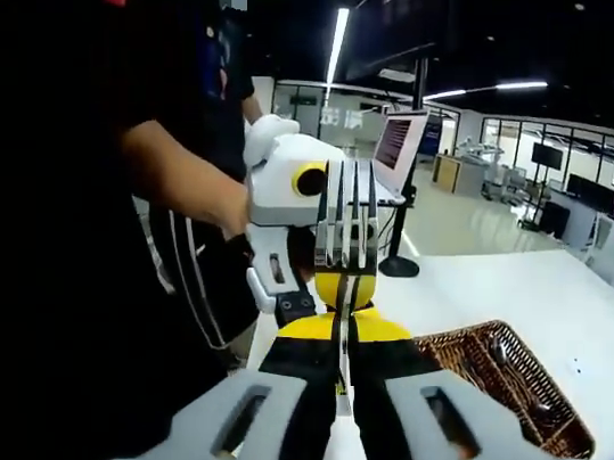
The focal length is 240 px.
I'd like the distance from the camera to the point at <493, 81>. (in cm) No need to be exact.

305

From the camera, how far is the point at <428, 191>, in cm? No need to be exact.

472

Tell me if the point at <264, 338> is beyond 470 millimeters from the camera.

No.

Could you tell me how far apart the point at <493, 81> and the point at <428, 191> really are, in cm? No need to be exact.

293

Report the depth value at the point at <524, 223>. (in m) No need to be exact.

3.04

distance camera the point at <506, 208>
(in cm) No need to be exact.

395

